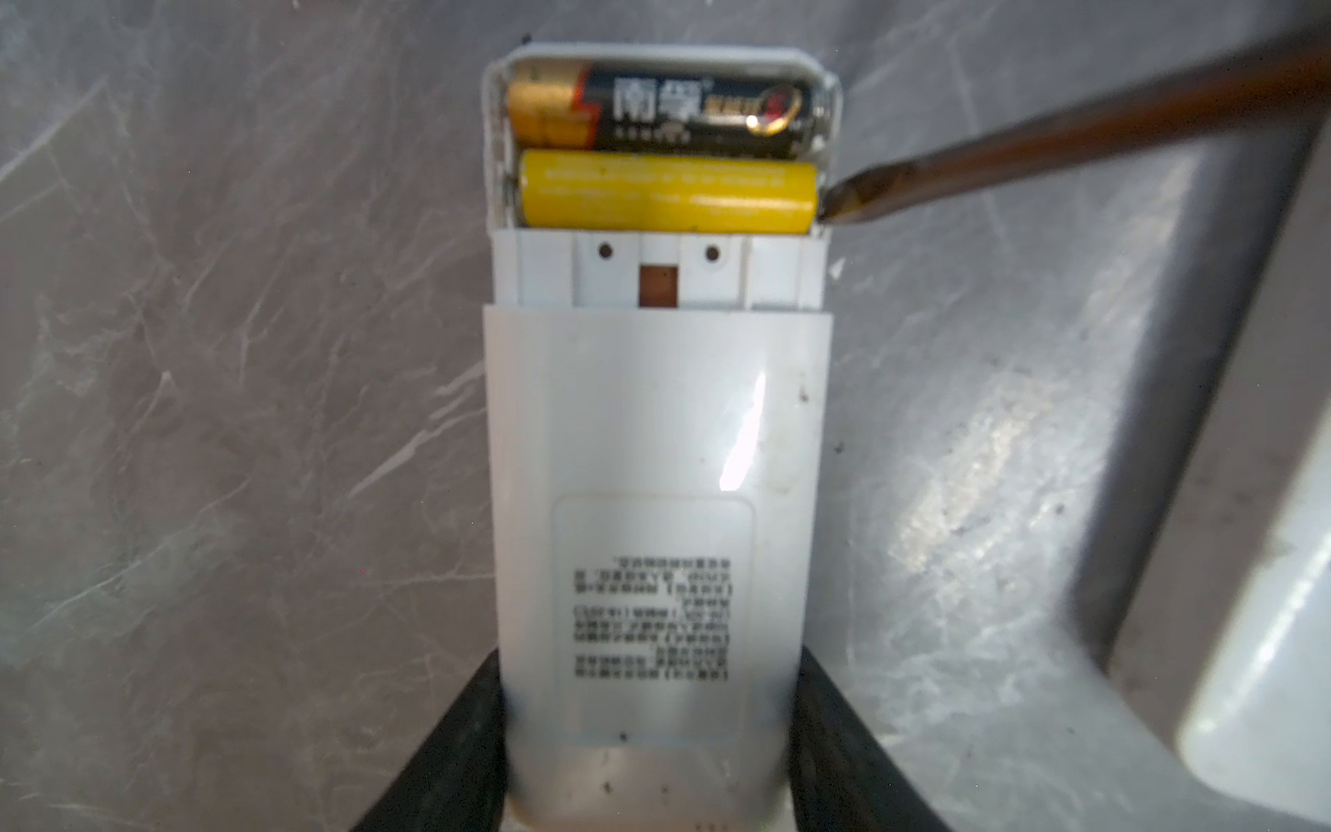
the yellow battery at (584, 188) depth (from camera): 3 inches.
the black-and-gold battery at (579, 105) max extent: 2 inches.
